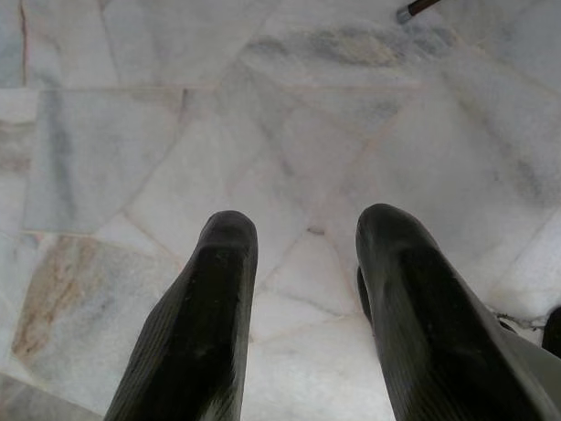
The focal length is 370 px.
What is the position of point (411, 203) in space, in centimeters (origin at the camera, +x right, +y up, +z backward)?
(23.0, 1.3, -65.0)

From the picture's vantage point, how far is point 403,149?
663 millimetres

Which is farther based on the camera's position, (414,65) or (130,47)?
(130,47)

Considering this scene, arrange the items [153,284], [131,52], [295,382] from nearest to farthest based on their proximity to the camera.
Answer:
[295,382]
[153,284]
[131,52]

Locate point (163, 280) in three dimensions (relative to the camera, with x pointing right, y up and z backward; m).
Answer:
(-0.229, -0.137, -0.726)

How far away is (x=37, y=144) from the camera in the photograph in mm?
838

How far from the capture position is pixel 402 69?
2.230 feet

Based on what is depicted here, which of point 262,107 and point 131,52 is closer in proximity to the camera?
point 262,107

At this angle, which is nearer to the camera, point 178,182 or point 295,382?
point 295,382

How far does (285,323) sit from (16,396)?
592 mm

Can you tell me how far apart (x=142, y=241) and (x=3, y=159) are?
41.5 centimetres

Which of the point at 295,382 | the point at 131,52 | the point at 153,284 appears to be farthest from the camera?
the point at 131,52

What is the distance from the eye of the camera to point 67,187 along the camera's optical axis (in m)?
0.801

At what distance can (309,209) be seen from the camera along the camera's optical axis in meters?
0.681

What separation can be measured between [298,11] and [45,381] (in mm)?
907

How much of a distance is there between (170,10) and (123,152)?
331 mm

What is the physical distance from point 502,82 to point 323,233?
16.21 inches

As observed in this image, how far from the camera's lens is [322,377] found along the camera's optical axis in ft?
2.122

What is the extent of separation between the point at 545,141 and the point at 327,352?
0.521 metres

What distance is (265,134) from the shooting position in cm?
71.5

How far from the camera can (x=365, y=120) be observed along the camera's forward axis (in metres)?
0.681

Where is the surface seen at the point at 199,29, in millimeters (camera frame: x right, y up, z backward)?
(-171, 383, -784)

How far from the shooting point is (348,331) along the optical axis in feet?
2.118
